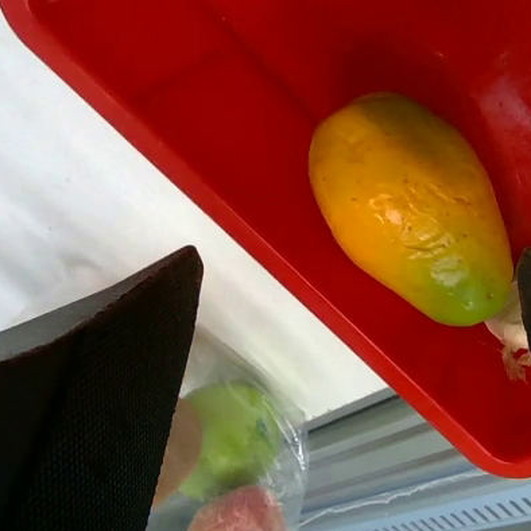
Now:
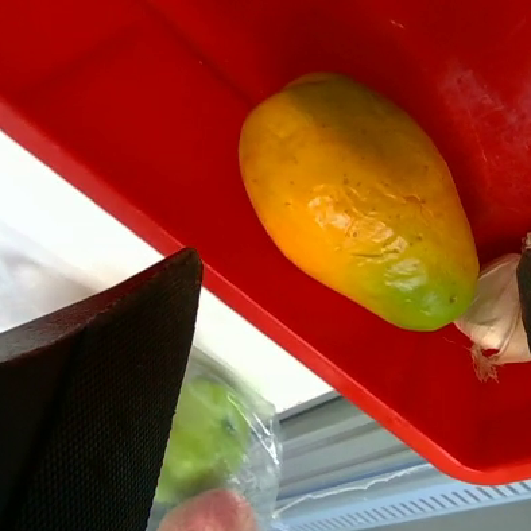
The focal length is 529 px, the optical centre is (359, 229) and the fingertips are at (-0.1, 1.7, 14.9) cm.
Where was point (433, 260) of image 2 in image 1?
[475, 257]
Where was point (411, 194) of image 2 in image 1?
[460, 196]
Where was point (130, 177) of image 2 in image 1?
[217, 173]
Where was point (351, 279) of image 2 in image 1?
[401, 271]
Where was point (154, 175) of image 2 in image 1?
[237, 173]
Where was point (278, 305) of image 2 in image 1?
[335, 294]
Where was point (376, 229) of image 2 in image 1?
[428, 225]
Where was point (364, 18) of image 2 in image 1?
[421, 48]
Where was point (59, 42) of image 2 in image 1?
[163, 58]
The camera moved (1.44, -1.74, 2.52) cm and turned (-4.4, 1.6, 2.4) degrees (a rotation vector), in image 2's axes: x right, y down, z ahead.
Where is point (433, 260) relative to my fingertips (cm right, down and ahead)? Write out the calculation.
Match in image 1: (475, 257)
Lens distortion: small
Without the rotation = (475, 257) rotated by (4.4, -1.6, -2.4) degrees = (460, 212)
Parallax in y = 212 − 260 = -48 px
Pixels from centre = 212 − 229 = -17 px
Depth = (focal length × move down − pixels from centre × move ahead) / parallax = (529 × (-1.74) − (-17) × 2.52) / (-48) = (-920.46 − (-42.84)) / (-48) = -877.62 / (-48) = 18.3 cm
Right of the camera = (x − centre x) × depth / focal length = (433 − 359) × 18.3 / 529 = 2.6 cm
Down from the camera = (y − centre y) × depth / focal length = (260 − 229) × 18.3 / 529 = 1.1 cm
From the fingertips = (right, down, depth) − fingertips = (2.6, 1.1, 18.3) − (-0.1, 1.7, 14.9) = (2.7, -0.6, 3.4) cm
Would the fingertips close on that exact spot? no
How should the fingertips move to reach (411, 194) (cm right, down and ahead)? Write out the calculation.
Match in image 1: (460, 196)
Lens distortion: small
Without the rotation = (460, 196) rotated by (4.4, -1.6, -2.4) degrees = (443, 151)
Parallax in y = 151 − 194 = -43 px
Pixels from centre = 151 − 229 = -78 px
Depth = (focal length × move down − pixels from centre × move ahead) / parallax = (529 × (-1.74) − (-78) × 2.52) / (-43) = (-920.46 − (-196.56)) / (-43) = -723.9 / (-43) = 16.8 cm
Right of the camera = (x − centre x) × depth / focal length = (411 − 359) × 16.8 / 529 = 1.7 cm
Down from the camera = (y − centre y) × depth / focal length = (194 − 229) × 16.8 / 529 = -1.1 cm
From the fingertips = (right, down, depth) − fingertips = (1.7, -1.1, 16.8) − (-0.1, 1.7, 14.9) = (1.8, -2.8, 1.9) cm
Would the fingertips close on that exact spot? no
